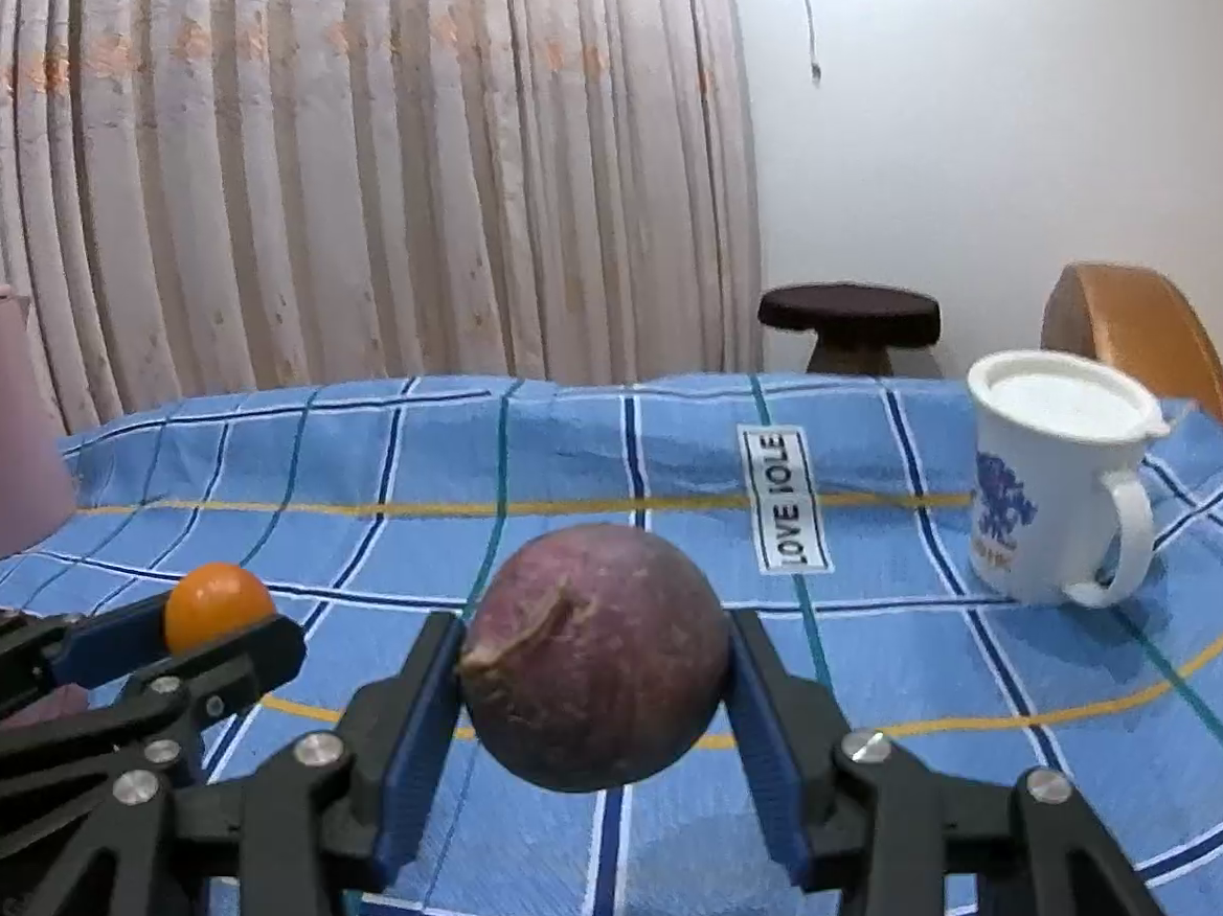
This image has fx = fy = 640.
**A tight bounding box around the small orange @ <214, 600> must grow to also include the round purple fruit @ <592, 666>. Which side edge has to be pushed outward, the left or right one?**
right

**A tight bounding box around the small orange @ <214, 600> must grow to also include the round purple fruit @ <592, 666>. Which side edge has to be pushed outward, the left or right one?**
right

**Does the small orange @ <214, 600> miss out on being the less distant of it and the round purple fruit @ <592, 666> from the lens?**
yes

